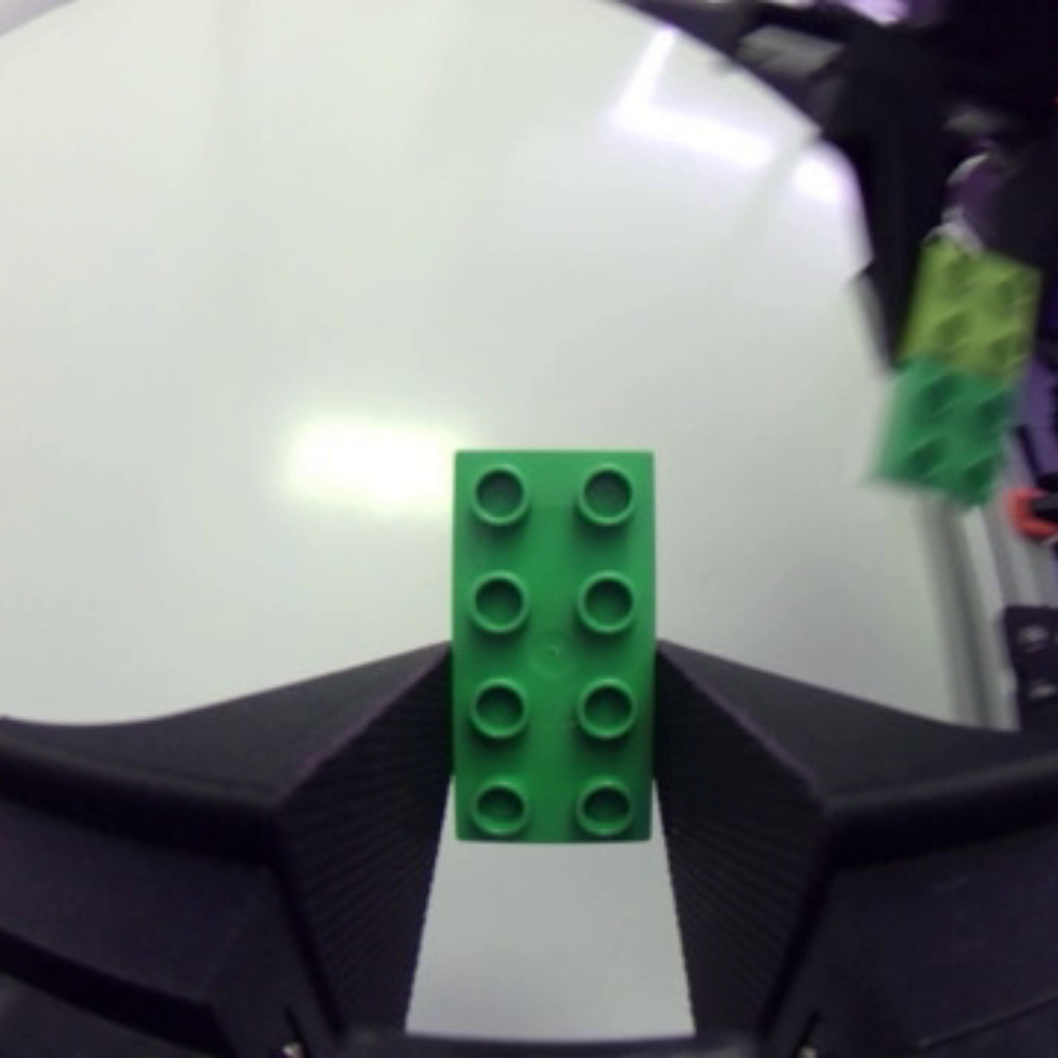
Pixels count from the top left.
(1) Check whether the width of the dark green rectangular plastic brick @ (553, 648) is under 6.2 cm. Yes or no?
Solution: yes
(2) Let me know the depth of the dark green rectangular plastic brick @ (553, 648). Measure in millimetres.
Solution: 98
